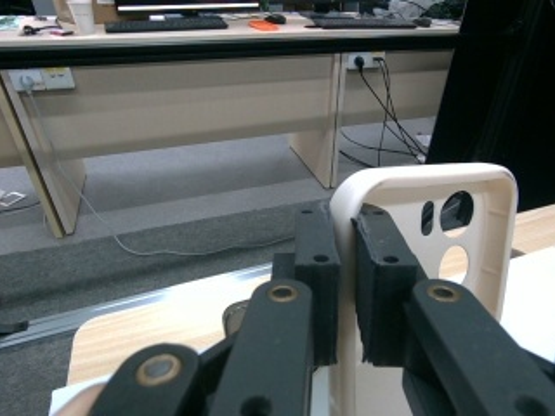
Roughly how far is pixel (6,229) from the case at (481,234) in the actual scene?
(A) 1.96 m
(B) 0.60 m
(C) 0.34 m
(D) 1.09 m
A
Estimate the camera's range to pixel (6,229).
(A) 2.93 m
(B) 0.55 m
(C) 0.96 m
(D) 1.68 m
D
What's the depth of the case at (481,234) in this frame?
(A) 0.16 m
(B) 0.04 m
(C) 0.08 m
(D) 0.02 m
A
How far is pixel (293,175) beyond pixel (463,326) as seen from the camera?
(A) 1.97 m
(B) 0.98 m
(C) 3.97 m
A
